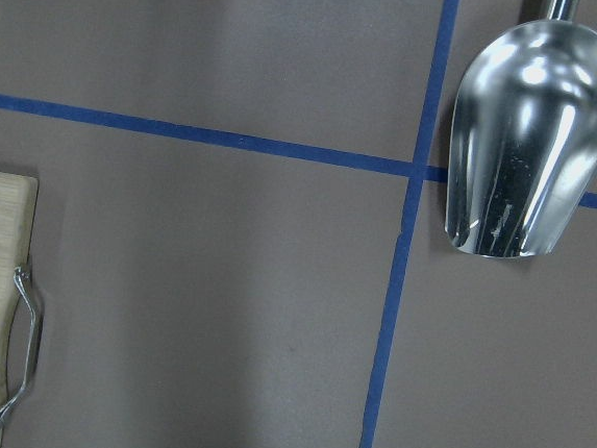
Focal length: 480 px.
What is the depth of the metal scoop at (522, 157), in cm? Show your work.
Physical span ~ 14.4 cm
Edge pixels: (517, 256), (529, 22)
Apparent span = sqrt((529 - 517)**2 + (256 - 22)**2) = 234 px
Distance = focal length * physical span / apparent span = 480 * 14.4 / 234 = 29.5 cm
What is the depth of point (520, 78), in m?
0.29
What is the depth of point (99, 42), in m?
0.34
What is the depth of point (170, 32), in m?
0.33
